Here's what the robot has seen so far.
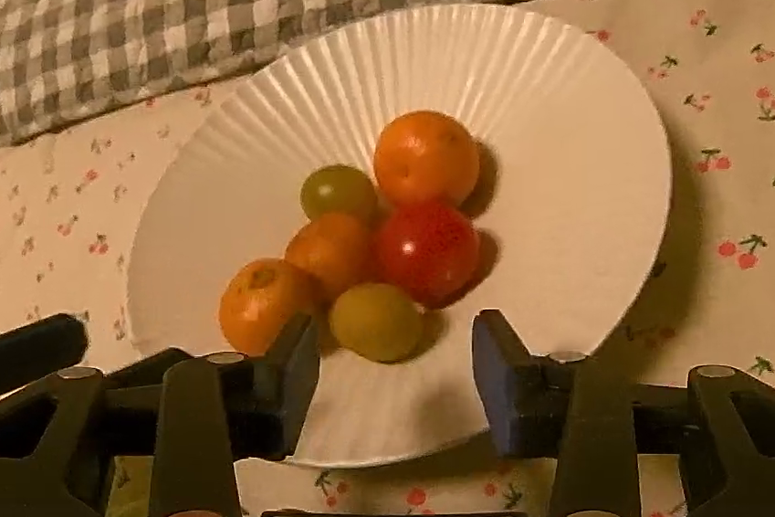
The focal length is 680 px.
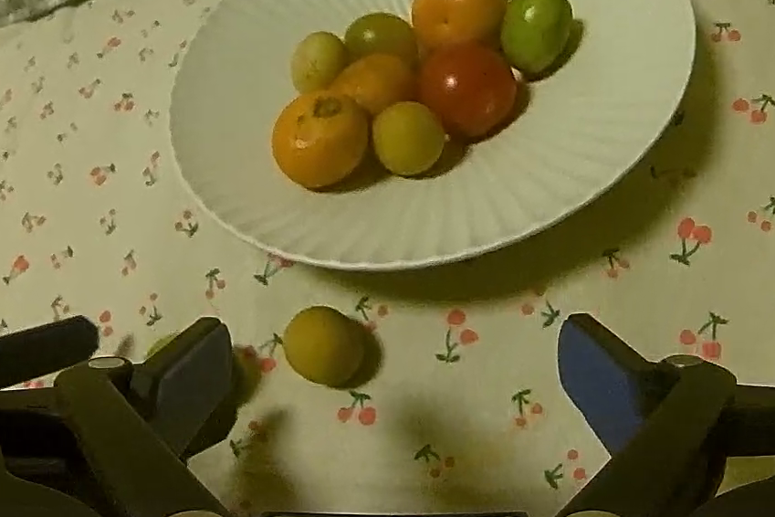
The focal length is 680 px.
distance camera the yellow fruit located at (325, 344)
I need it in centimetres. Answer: 21.4 cm
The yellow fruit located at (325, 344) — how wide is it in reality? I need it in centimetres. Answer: 2.8 cm
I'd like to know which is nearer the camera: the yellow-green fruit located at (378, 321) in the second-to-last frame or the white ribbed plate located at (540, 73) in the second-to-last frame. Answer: the yellow-green fruit
